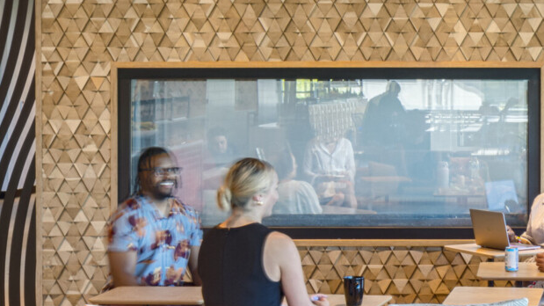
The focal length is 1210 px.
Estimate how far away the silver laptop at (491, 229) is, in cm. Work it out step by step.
Opposite edges: (489, 210), (489, 247)
Real span ~ 20.4 cm
Apparent span = 247 - 210 = 37 px
Distance = focal length * real span / apparent span = 1210 * 20.4 / 37 = 667.1 cm
